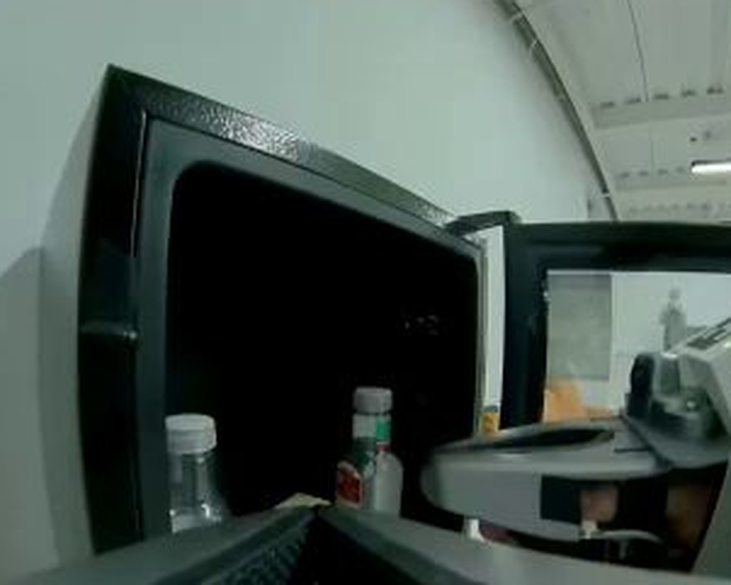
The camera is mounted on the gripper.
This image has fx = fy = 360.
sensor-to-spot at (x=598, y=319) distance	35.3 cm
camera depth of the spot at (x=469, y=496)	15.4 cm
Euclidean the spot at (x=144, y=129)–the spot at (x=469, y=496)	21.5 cm
